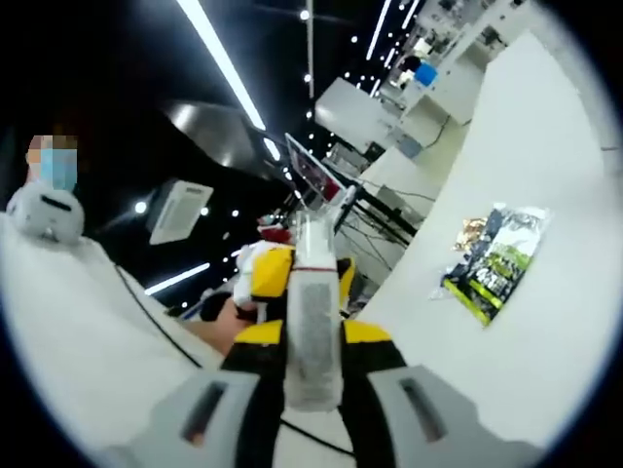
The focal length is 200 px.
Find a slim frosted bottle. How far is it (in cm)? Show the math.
Pixel: (311, 322)
Opposite edges: (286, 308), (339, 308)
Apparent size = 339 - 286 = 53 px
True size ≈ 2.8 cm
Depth = focal length * true size / apparent size = 200 * 2.8 / 53 = 10.6 cm
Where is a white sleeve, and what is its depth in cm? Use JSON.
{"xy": [313, 341], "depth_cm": 9.5}
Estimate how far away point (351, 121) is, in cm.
404.8
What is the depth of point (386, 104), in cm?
316.4
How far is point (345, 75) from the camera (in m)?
4.222
